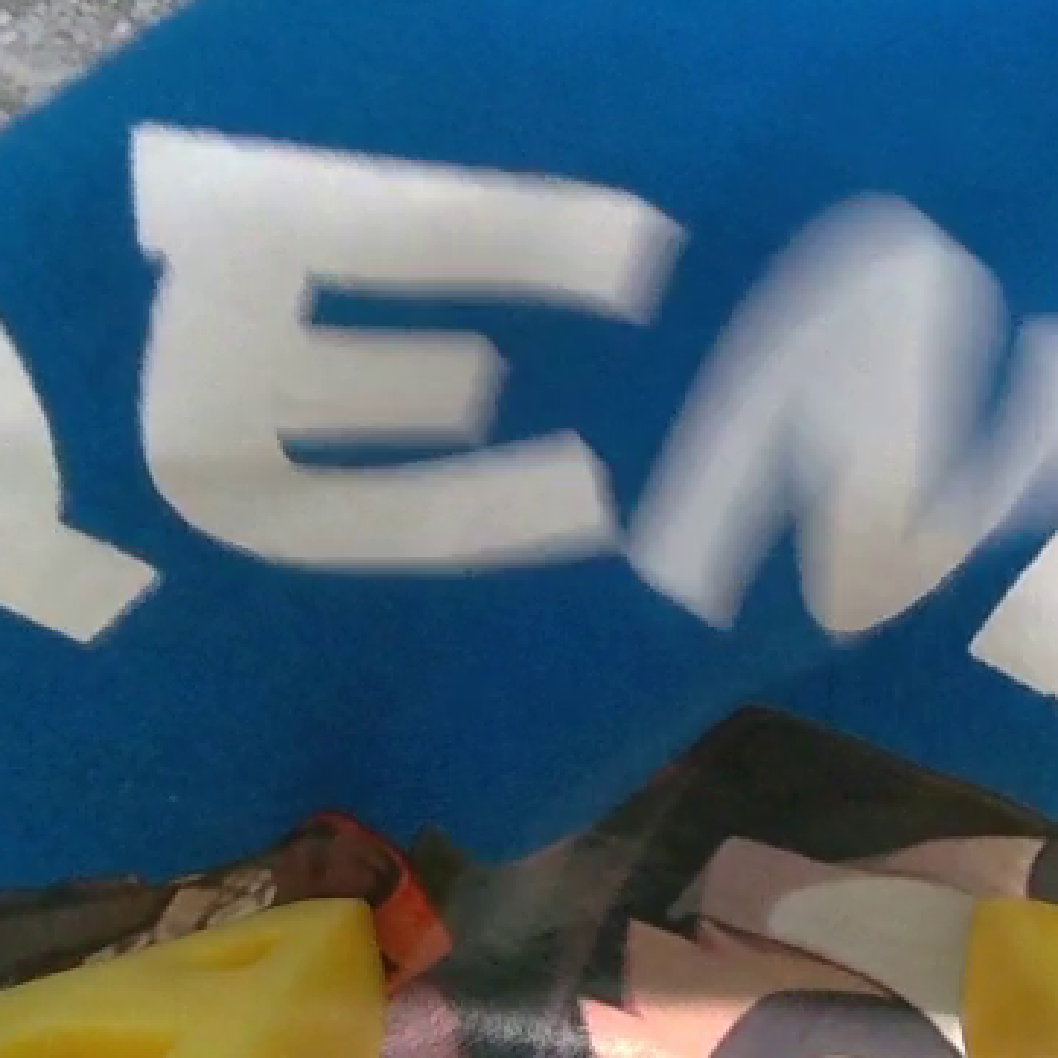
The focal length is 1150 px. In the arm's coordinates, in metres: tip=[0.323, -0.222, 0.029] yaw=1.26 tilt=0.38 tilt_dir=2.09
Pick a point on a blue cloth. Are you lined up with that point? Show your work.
Blue cloth: pixel (872, 71)
Going straight down, the gripper lands at: (668, 965)
Offset right in the picture ≈ 0.017 m
Offset up in the picture ≈ 0.069 m
Picture right, in the arm's axes = (cos(yaw), sin(yaw)) = (cos(1.26), sin(1.26)) = (0.306, 0.952)
Picture up, in the arm's axes = (-sin(yaw), cos(yaw)) = (-0.952, 0.306)
Move = offset right × picture right + offset up × picture up = 0.017 × (0.306, 0.952) + 0.069 × (-0.952, 0.306) = (-0.060, 0.037) m
New position = tip + move = (0.323, -0.222) + (-0.060, 0.037) = (0.263, -0.185) m
Distance to move = √((-0.060)² + 0.037²) = 0.070 m
Lined up (within 0.02 m)? 0.070 ≥ 0.02, so no
